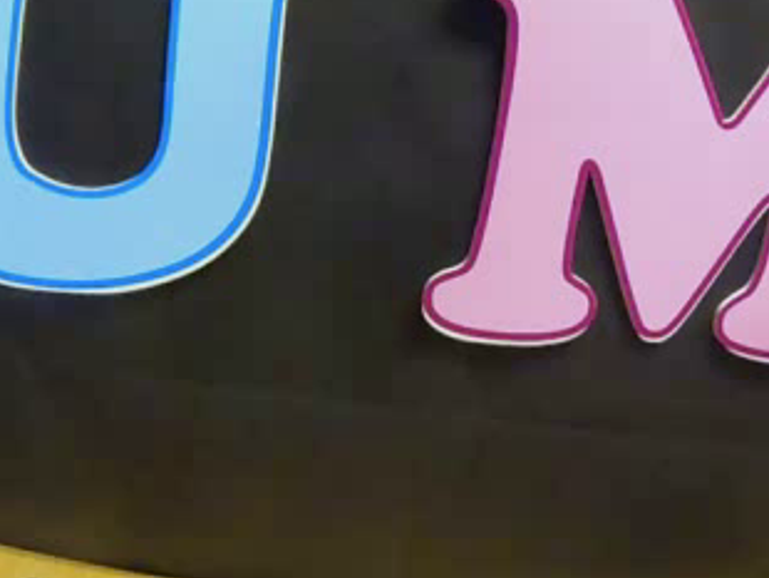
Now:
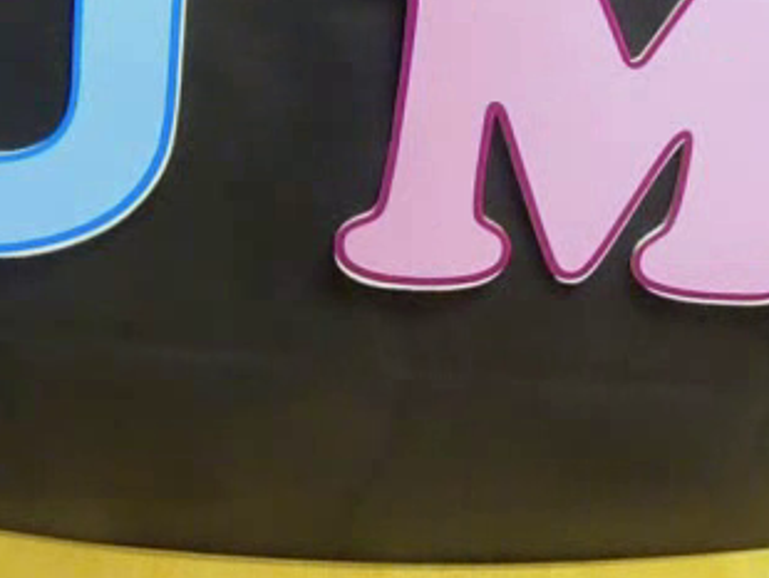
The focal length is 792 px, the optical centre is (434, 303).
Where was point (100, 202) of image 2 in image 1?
[187, 243]
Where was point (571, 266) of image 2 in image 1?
[655, 325]
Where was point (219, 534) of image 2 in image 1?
[281, 573]
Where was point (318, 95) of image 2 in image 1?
[413, 144]
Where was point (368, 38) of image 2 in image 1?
[463, 88]
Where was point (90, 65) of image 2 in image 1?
[182, 103]
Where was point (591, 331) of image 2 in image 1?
[671, 389]
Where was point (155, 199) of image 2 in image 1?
[243, 243]
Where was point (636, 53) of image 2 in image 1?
[729, 113]
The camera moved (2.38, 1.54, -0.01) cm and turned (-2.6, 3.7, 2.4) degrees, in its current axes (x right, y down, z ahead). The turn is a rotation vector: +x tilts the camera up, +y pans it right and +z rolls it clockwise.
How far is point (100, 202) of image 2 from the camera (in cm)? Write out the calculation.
Match in image 1: (187, 243)
Lens distortion: too large to triangulate
Estimated depth ~ 47.9 cm
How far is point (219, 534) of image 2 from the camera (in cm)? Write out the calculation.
Match in image 1: (281, 573)
Lens distortion: too large to triangulate
Estimated depth ~ 63.7 cm
